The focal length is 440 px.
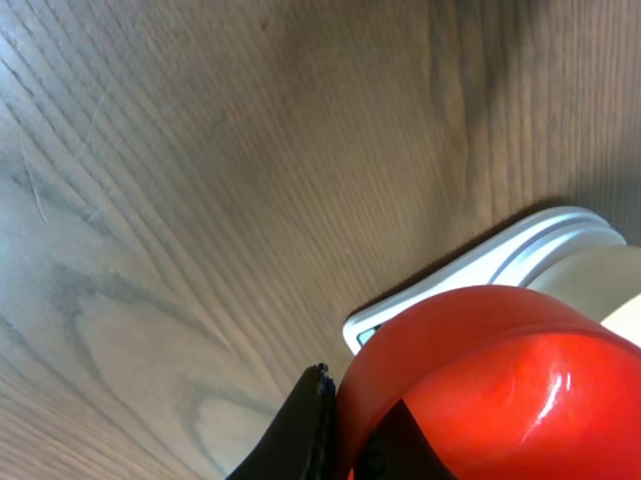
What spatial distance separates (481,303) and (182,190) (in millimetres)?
176

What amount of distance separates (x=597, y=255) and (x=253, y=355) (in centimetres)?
23.4

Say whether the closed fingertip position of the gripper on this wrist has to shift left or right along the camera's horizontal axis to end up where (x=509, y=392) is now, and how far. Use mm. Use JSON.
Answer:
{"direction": "right", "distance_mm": 41}

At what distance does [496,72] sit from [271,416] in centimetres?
28.5

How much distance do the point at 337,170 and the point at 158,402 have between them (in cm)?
19.1

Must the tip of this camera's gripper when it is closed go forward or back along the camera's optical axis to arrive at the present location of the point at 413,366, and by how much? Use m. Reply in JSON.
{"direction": "back", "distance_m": 0.022}

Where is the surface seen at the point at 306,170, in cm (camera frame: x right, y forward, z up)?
(-0.7, 23.8, 3.8)

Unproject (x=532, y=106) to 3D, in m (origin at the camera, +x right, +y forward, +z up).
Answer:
(0.133, 0.263, 0.084)

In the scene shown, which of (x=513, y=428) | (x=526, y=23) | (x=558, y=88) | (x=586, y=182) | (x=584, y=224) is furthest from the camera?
(x=586, y=182)

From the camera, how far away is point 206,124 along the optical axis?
21.0 centimetres

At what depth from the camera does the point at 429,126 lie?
24.8cm

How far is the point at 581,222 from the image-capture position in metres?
0.294

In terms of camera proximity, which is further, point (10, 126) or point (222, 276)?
point (222, 276)

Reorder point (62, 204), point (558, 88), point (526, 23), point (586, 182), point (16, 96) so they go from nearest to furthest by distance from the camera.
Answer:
point (16, 96) < point (62, 204) < point (526, 23) < point (558, 88) < point (586, 182)

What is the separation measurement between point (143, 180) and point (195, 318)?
0.091m

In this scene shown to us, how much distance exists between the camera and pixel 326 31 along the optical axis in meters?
0.205

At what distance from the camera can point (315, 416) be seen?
71 millimetres

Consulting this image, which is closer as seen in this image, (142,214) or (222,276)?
(142,214)

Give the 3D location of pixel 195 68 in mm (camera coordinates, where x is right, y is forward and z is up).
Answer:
(-55, 196, 76)

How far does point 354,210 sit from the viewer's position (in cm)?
26.1

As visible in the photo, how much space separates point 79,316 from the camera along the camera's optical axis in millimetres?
241

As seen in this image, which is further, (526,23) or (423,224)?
(423,224)

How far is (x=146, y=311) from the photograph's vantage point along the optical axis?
0.252m

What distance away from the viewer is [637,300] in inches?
8.93

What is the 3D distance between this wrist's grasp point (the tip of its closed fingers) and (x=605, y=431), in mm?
67

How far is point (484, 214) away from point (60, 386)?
287mm

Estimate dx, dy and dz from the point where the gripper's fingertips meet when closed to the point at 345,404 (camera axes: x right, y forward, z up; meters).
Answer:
(-0.001, -0.017, 0.004)
